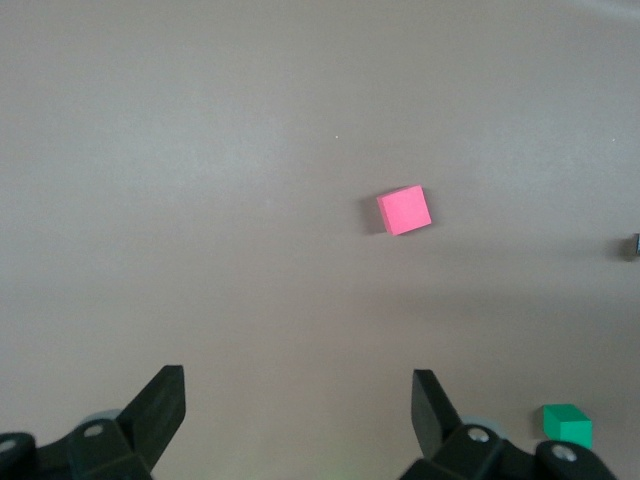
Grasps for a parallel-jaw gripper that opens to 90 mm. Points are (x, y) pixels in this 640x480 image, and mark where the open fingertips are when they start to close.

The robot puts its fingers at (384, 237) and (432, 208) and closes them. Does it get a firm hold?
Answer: Yes

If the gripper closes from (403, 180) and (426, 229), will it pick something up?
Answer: Yes

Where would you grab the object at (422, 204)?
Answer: [[375, 221], [429, 200]]

